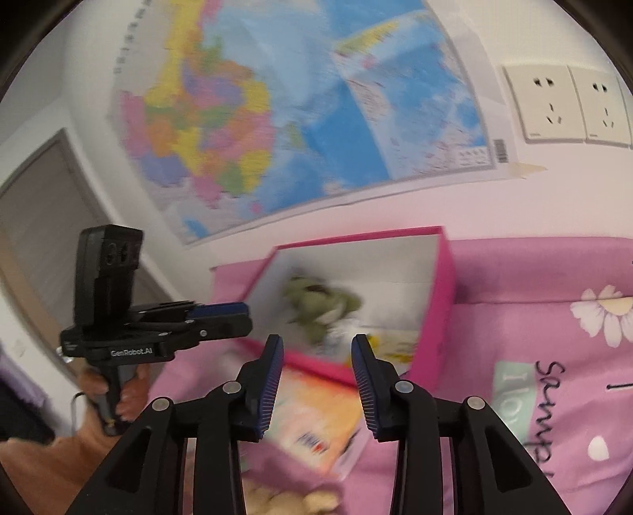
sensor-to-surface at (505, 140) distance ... 17.2 centimetres
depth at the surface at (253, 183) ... 41.0 centimetres
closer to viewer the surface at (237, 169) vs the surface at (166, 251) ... the surface at (237, 169)
